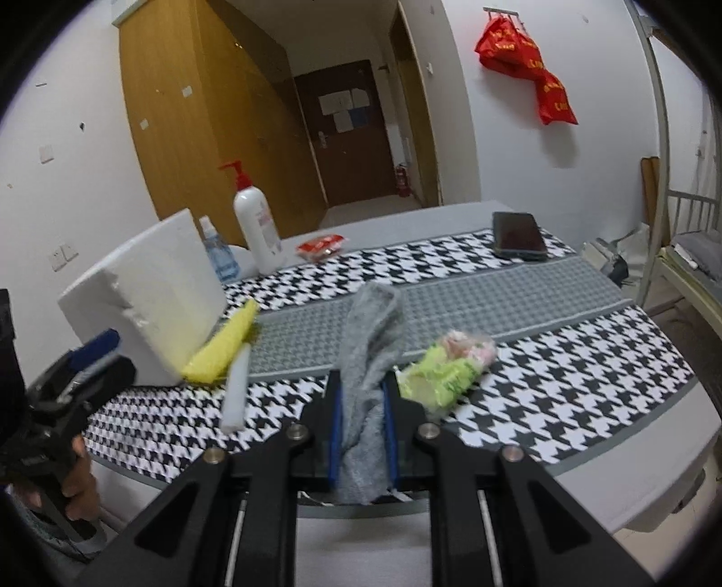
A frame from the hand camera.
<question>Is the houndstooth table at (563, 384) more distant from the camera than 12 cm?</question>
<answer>yes</answer>
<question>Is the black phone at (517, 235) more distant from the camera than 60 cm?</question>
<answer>no</answer>
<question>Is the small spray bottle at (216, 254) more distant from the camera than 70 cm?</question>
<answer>no</answer>
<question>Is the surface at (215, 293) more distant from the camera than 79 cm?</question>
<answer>no</answer>
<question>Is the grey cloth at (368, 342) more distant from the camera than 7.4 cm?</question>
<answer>yes</answer>
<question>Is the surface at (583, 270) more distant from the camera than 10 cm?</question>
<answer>yes</answer>
